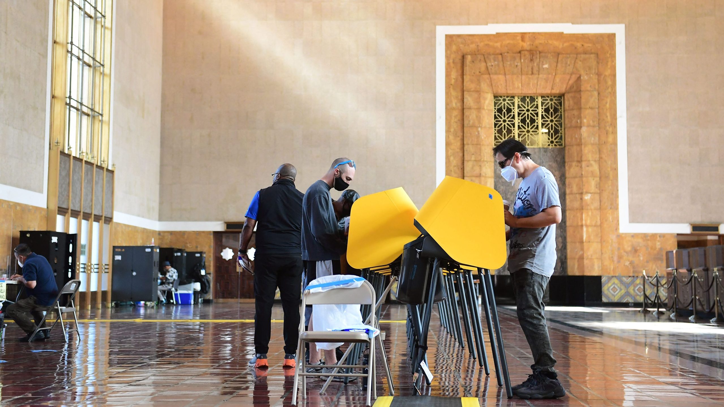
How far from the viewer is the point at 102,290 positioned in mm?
18594

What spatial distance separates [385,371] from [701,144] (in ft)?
65.7

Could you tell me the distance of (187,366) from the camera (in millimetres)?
5832

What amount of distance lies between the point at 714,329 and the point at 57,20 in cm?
1526

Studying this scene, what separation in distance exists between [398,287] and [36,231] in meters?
12.2

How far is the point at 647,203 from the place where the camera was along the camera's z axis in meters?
21.8

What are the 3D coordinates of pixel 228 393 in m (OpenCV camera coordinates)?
(-0.86, 1.23, 4.43)

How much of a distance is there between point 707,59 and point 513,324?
15.2 m

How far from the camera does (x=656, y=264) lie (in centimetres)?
2152

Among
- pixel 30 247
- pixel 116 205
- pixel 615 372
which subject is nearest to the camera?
pixel 615 372

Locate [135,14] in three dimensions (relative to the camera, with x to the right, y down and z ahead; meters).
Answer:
(-6.81, -5.70, 20.67)

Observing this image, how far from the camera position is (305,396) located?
4.27 m

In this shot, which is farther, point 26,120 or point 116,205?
point 116,205

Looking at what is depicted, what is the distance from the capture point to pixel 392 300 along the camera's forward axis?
68.8 ft

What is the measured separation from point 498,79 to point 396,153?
4.20 m

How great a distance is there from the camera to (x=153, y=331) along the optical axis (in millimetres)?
9594

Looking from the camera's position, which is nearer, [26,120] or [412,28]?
[26,120]

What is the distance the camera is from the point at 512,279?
4.50 meters

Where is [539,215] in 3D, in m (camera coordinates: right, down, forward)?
(1.12, 0.08, 4.34)

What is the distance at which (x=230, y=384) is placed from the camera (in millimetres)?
4809

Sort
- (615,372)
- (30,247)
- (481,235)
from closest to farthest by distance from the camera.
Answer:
(481,235) → (615,372) → (30,247)

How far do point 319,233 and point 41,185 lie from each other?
12577 millimetres

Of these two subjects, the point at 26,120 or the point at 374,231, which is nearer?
the point at 374,231
